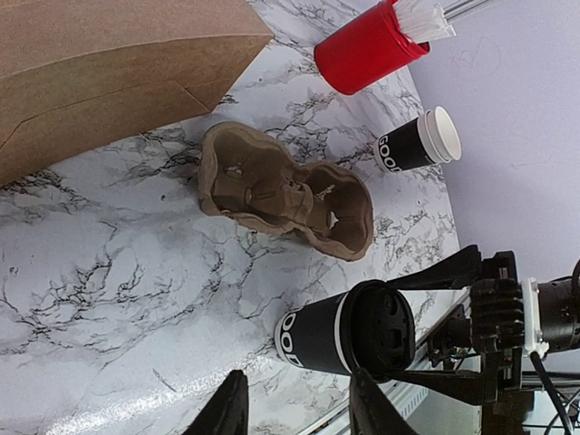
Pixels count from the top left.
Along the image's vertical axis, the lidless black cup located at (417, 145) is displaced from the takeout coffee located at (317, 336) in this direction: up.
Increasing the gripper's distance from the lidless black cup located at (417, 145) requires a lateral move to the left.
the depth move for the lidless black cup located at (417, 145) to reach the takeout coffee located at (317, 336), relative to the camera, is closer
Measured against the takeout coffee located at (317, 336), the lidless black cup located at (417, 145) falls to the right in the image.
